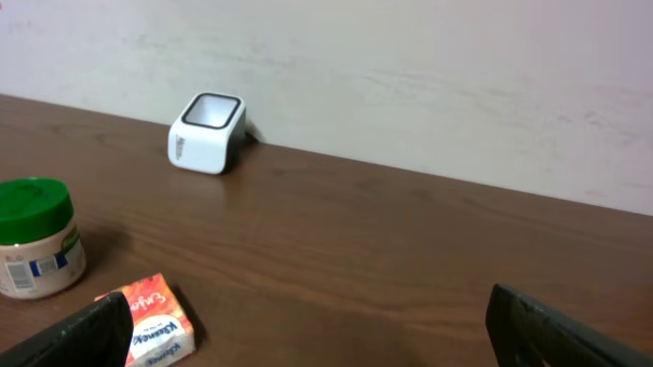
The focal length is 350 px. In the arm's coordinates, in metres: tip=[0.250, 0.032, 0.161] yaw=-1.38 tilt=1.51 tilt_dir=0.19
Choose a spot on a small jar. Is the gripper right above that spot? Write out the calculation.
Small jar: pixel (21, 212)
Where the gripper would land: below the picture
Offset right in the picture ~ -0.202 m
Offset up in the picture ~ 0.149 m
Picture right, in the arm's axes = (cos(yaw), sin(yaw)) = (cos(-1.38), sin(-1.38)) = (0.190, -0.982)
Picture up, in the arm's axes = (-sin(yaw), cos(yaw)) = (0.982, 0.190)
Move = offset right * picture right + offset up * picture up = -0.202 * (0.190, -0.982) + 0.149 * (0.982, 0.190) = (0.108, 0.227) m
Goal = tip + move = (0.250, 0.032) + (0.108, 0.227) = (0.358, 0.259) m
Length of the move = sqrt(0.108**2 + 0.227**2) = 0.251 m
Lined up (within 0.02 m)? 0.251 >= 0.02, so no
